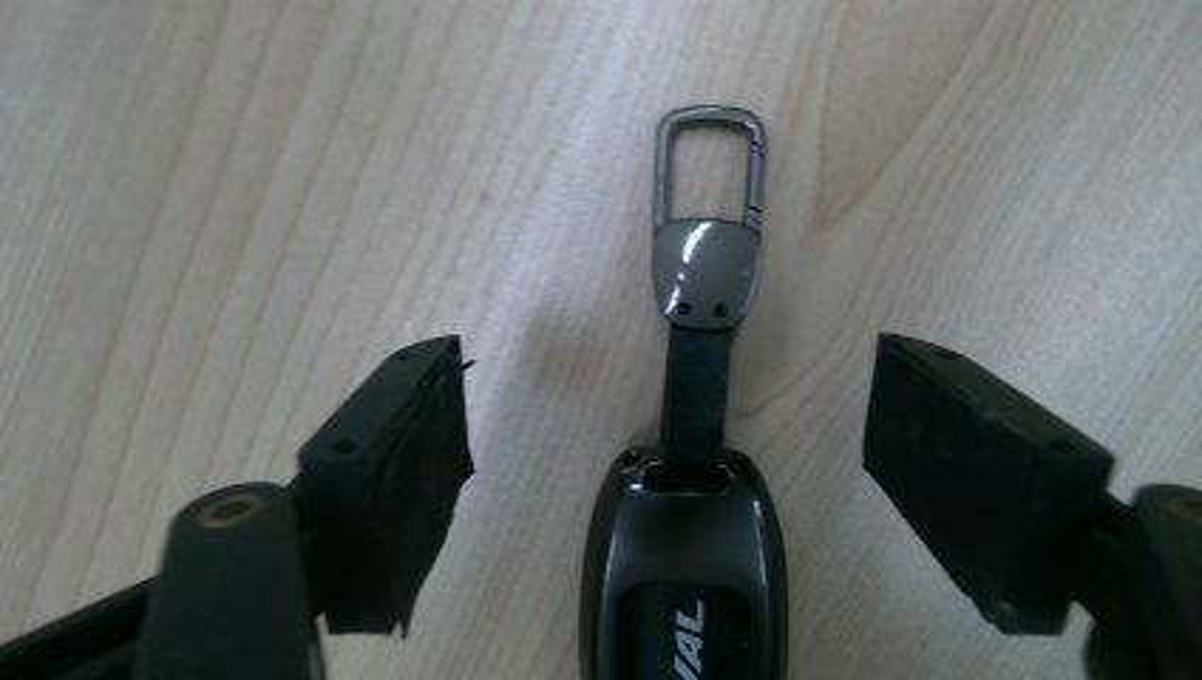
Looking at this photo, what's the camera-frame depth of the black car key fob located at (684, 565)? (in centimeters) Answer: 11.5 cm
